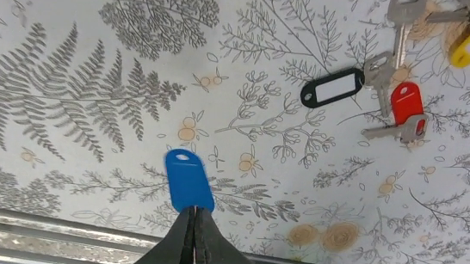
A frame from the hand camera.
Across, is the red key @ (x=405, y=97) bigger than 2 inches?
No.
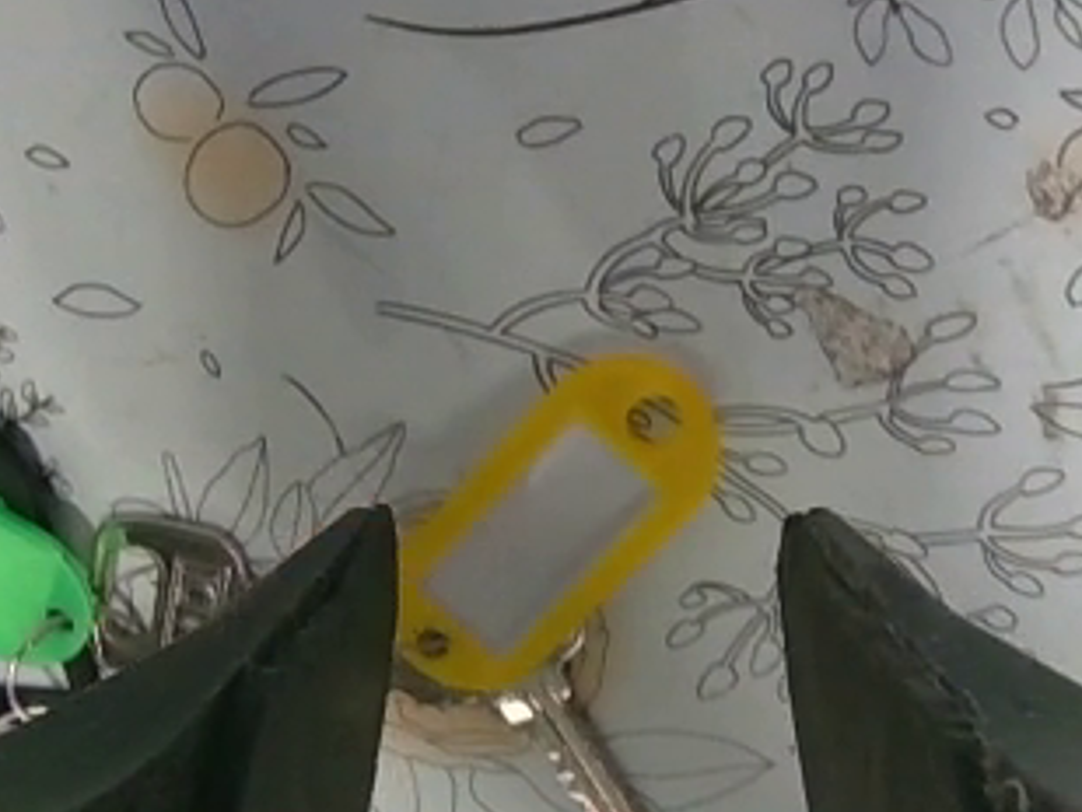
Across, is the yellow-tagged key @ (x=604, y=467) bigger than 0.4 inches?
Yes.
